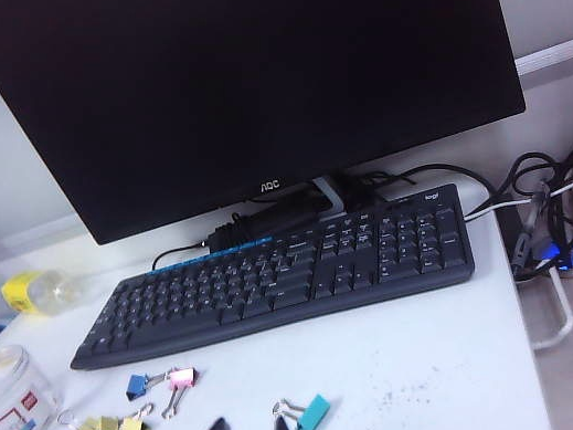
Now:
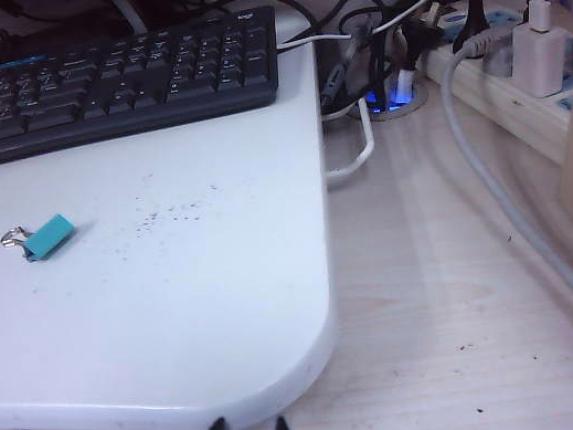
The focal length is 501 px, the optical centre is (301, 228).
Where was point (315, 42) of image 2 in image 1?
[496, 210]
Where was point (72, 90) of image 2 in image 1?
[301, 271]
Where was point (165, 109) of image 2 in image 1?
[378, 289]
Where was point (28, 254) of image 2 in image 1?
[298, 427]
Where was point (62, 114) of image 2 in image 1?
[298, 294]
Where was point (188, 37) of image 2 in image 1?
[386, 219]
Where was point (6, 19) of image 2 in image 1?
[238, 205]
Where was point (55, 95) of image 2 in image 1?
[289, 276]
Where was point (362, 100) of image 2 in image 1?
[553, 268]
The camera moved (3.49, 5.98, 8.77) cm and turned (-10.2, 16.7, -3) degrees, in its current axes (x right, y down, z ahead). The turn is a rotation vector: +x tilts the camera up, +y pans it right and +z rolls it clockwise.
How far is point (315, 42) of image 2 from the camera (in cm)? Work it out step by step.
In image 1: (496, 210)
Lens distortion: small
Without the rotation = (496, 210) rotated by (10.2, -16.7, 3) degrees = (346, 129)
Shift in y = 129 - 42 = 87 px
Pixels from centre = 129 - 228 = -99 px
Depth = (focal length × move down - pixels from centre × move ahead) / shift = (501 × 5.98 - (-99) × 8.77) / 87 = (2995.98 - (-868.23)) / 87 = 3864.21 / 87 = 44.4 cm
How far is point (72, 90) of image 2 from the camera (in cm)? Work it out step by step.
In image 1: (301, 271)
Lens distortion: small
Without the rotation = (301, 271) rotated by (10.2, -16.7, 3) degrees = (150, 177)
Shift in y = 177 - 90 = 87 px
Pixels from centre = 177 - 228 = -51 px
Depth = (focal length × move down - pixels from centre × move ahead) / shift = (501 × 5.98 - (-51) × 8.77) / 87 = (2995.98 - (-447.27)) / 87 = 3443.25 / 87 = 39.6 cm
